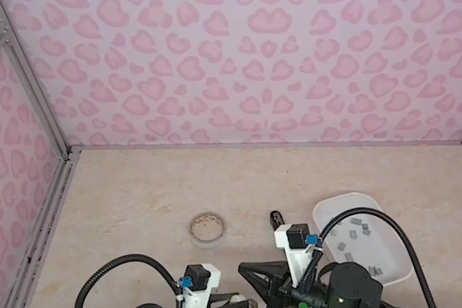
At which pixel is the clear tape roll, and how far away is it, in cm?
(208, 227), 105.5 cm
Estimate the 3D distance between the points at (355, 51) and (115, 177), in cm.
71.1
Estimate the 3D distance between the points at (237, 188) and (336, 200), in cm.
26.8
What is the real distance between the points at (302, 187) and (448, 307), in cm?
44.5
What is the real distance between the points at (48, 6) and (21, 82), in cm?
21.7
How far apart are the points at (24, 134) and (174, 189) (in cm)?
40.3
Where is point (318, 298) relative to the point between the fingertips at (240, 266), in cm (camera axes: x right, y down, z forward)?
11.9, 3.2, -7.6
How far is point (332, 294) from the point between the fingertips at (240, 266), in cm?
18.5
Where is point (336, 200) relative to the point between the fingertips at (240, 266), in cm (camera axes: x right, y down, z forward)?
23.1, -9.9, 31.3
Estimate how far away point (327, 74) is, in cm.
109.4
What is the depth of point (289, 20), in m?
0.983
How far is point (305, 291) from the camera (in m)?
0.629
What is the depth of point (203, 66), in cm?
107.4
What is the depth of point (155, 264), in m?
0.597
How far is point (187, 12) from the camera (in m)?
0.967
